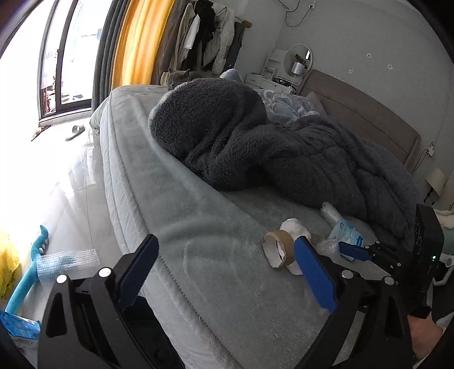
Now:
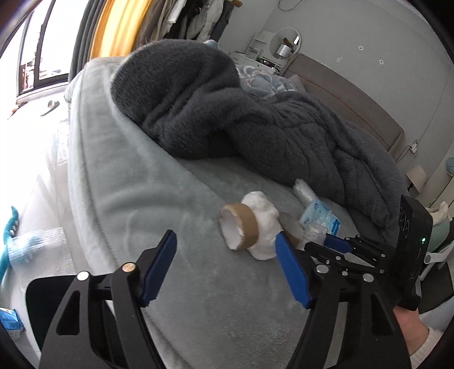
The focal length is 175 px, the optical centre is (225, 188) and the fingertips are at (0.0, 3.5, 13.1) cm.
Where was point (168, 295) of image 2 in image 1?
[225, 307]
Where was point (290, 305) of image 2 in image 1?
[321, 311]
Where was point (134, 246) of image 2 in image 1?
[193, 269]
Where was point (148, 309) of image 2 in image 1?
[206, 320]
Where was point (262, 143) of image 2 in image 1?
[293, 175]
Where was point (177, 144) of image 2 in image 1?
[221, 179]
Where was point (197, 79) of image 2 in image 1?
[233, 119]
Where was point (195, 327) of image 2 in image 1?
[246, 332]
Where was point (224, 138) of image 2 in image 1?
[259, 171]
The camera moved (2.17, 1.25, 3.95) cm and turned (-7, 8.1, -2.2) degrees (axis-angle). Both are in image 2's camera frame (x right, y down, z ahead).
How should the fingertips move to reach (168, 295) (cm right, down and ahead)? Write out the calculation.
Same point in image 1: (225, 307)
Lens distortion: too large to triangulate
Depth by eye ≈ 12.6 cm
Right of the camera ≈ -5.0 cm
Down from the camera ≈ 9.3 cm
Offset = (right, down, depth) - fingertips = (-5.0, 9.3, 12.6) - (0.0, 3.5, 13.1) = (-5.0, 5.8, -0.5) cm
If I closed now, would that point be between the fingertips? no
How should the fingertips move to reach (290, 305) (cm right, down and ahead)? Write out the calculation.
Same point in image 1: (321, 311)
Lens distortion: too large to triangulate
Depth by eye ≈ 14.7 cm
Right of the camera ≈ 6.9 cm
Down from the camera ≈ 12.6 cm
Offset = (right, down, depth) - fingertips = (6.9, 12.6, 14.7) - (0.0, 3.5, 13.1) = (6.9, 9.1, 1.6) cm
If I closed now, would that point be between the fingertips? no
